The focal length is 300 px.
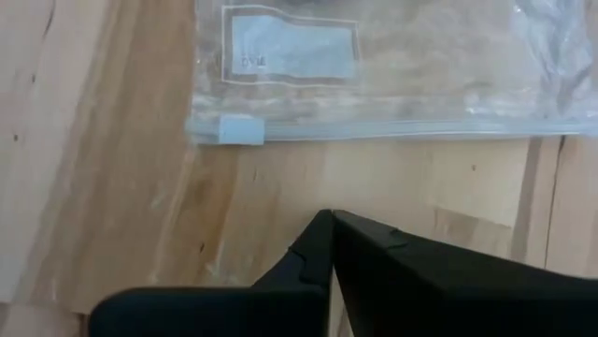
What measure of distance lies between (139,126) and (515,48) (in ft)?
0.50

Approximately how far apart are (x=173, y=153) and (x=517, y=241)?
0.457ft

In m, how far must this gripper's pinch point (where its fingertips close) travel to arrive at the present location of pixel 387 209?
0.02

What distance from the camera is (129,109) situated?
0.312 ft

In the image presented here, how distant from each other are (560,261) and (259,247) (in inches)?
5.13

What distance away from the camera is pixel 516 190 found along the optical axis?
12.7 centimetres

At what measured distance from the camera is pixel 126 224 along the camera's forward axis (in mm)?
94

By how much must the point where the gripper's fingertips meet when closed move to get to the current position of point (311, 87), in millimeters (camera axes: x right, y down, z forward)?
(-7, -48, 1)

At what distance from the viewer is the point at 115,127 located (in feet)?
0.31

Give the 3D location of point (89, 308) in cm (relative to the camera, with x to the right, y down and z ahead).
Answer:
(-6.4, 4.1, 9.0)

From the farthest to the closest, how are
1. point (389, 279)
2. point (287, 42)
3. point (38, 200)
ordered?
point (287, 42)
point (38, 200)
point (389, 279)

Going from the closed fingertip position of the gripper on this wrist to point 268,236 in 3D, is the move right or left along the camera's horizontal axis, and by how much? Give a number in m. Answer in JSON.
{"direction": "left", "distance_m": 0.021}

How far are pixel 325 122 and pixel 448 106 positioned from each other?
0.05m

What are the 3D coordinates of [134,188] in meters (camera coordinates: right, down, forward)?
(-0.052, 0.006, 0.095)

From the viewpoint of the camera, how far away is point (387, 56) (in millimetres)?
117

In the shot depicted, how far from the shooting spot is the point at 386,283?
0.200 feet

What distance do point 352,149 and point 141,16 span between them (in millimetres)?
83

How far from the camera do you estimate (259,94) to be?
0.347 feet

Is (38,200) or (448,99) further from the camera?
(448,99)

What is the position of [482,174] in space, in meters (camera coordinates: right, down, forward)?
(0.074, 0.002, 0.123)

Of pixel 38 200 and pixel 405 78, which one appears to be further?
pixel 405 78

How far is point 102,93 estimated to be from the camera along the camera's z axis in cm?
9.4

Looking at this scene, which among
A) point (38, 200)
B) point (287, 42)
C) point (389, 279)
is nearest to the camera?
point (389, 279)

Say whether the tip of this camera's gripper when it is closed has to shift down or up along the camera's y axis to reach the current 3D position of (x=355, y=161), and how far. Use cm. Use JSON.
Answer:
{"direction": "up", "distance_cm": 2.2}

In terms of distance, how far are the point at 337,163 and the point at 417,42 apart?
5.9cm

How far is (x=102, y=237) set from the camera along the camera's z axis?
0.302ft
